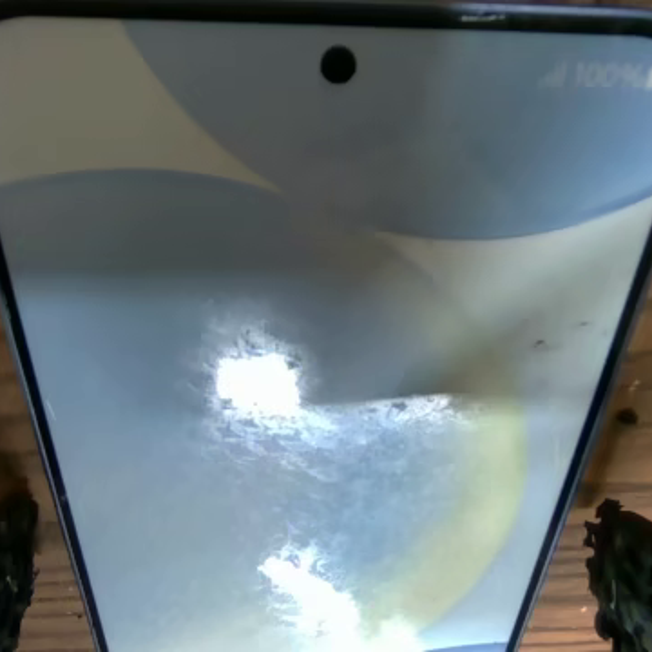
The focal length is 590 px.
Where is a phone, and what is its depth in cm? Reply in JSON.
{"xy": [323, 201], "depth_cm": 6.1}
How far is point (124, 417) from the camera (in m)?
0.074
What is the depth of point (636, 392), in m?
0.087
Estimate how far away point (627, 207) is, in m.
0.063
